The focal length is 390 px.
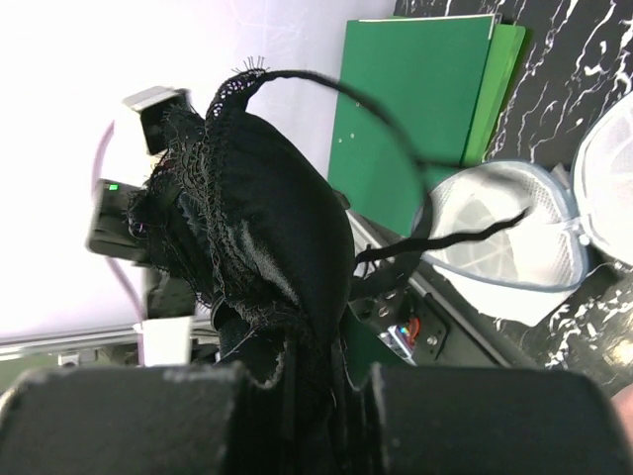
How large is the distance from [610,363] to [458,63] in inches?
15.41

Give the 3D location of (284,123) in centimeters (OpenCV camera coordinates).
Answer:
(-6.9, -22.7, 74.1)

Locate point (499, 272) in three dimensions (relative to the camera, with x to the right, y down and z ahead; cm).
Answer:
(22.0, 3.8, 47.3)

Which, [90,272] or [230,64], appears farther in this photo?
[90,272]

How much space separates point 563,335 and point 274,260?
0.42m

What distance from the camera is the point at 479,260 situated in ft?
1.63

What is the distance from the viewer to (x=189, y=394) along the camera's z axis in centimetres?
3.3

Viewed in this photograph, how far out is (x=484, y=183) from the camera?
0.45m

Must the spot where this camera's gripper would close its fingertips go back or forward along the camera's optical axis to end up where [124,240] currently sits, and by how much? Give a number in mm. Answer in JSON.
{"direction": "forward", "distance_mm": 200}

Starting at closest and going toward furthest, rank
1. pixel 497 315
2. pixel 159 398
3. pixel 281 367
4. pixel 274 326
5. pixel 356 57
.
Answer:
pixel 159 398
pixel 281 367
pixel 274 326
pixel 497 315
pixel 356 57

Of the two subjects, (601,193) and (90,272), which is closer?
(601,193)

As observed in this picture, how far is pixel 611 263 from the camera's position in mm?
365

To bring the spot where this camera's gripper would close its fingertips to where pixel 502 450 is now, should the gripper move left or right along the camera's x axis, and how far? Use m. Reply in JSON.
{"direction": "right", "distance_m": 0.016}

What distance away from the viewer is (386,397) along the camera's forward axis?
37 mm

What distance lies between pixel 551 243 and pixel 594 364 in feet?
0.42

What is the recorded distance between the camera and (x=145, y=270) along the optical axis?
0.40m

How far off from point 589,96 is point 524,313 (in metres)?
0.23

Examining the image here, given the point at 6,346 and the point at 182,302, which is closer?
the point at 182,302

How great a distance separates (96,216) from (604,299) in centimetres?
47.6

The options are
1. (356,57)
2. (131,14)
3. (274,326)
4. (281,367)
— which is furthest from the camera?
(356,57)

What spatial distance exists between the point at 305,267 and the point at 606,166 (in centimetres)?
37.4

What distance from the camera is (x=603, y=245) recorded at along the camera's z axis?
360 millimetres

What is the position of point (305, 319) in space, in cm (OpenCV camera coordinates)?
(-0.4, 1.9, 9.8)

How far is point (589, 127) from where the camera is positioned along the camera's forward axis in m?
0.38

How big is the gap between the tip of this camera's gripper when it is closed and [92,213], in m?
0.27

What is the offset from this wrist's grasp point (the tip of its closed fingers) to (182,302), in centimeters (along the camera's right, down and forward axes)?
(-14.6, 4.6, 26.5)

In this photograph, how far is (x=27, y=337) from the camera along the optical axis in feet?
2.53
